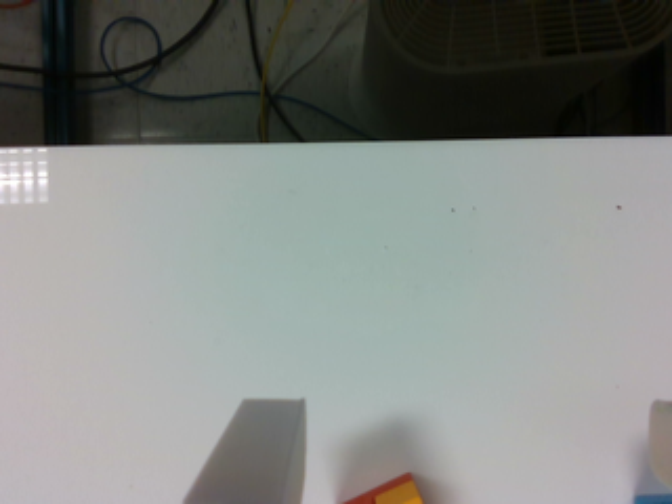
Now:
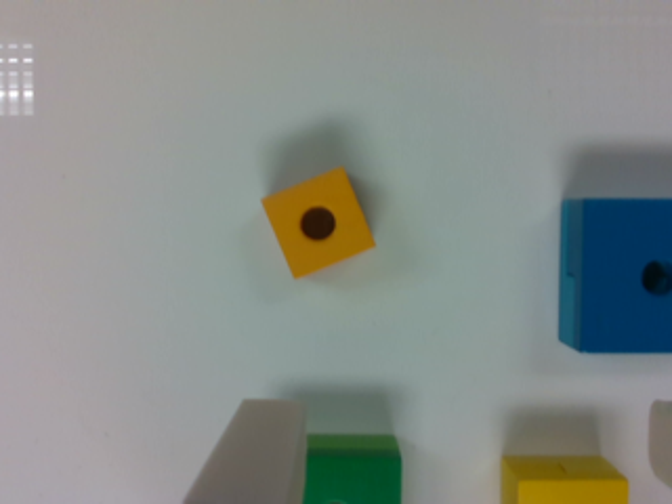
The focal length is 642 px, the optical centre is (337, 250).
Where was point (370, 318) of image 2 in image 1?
out of view
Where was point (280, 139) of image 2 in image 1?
[349, 448]
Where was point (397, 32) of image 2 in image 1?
[461, 338]
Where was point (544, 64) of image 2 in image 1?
[609, 366]
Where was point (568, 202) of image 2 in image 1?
out of view
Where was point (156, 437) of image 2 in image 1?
out of view
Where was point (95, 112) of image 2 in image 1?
[165, 428]
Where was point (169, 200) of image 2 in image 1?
out of view
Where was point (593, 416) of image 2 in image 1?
out of view
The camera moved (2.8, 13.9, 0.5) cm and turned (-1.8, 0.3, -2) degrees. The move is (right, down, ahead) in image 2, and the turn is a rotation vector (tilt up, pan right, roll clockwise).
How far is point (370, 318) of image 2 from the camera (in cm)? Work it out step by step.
Match in image 1: out of view, so can't triangulate
Estimated depth ≈ 30.9 cm
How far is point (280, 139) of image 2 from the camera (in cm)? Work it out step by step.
Match in image 1: (349, 448)
Lens distortion: small
Without the rotation = (349, 448) rotated by (1.8, -0.3, 2) degrees = (339, 426)
Parallax in y = 426 - 139 = 287 px
Pixels from centre = 426 - 250 = 176 px
Depth = (focal length × move down - pixels from centre × move ahead) / parallax = (642 × 13.9 - 176 × 0.5) / 287 = (8923.8 - 88) / 287 = 8835.8 / 287 = 30.8 cm
